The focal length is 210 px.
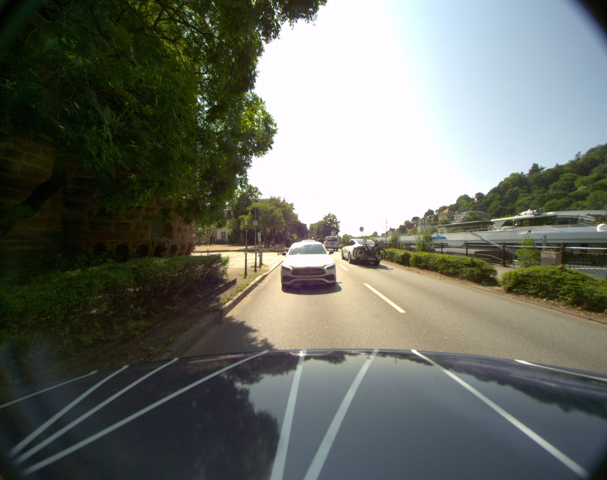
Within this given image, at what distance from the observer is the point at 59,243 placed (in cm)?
796

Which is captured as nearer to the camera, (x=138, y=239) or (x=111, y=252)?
(x=111, y=252)

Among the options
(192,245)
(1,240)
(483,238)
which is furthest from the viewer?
(483,238)

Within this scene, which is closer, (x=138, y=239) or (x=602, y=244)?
(x=138, y=239)

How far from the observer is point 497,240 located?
21329 millimetres

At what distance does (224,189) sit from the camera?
5.14 meters

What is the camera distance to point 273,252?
80.0ft

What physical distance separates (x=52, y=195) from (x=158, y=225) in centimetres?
454

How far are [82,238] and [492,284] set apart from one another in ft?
49.9

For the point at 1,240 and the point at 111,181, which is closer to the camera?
the point at 111,181

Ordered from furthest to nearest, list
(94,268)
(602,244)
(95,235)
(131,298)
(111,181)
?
(602,244) > (95,235) > (94,268) > (131,298) > (111,181)

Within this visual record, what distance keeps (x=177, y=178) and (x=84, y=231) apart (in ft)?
29.0

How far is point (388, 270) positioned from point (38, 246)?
48.4 feet

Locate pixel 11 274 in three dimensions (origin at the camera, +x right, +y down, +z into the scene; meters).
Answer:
(-8.91, 0.97, 6.46)

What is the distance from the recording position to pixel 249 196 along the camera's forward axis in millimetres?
52366

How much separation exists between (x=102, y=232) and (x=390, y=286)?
11.5 metres

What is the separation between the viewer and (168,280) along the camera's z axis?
3695 mm

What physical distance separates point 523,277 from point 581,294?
1241mm

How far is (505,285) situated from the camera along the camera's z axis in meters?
6.34

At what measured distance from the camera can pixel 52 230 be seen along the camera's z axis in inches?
305

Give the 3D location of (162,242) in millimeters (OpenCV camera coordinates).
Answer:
(-6976, -13, 10459)

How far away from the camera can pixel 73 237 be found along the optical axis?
8179mm

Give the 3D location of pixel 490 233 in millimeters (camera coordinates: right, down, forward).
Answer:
(19106, -891, 21958)
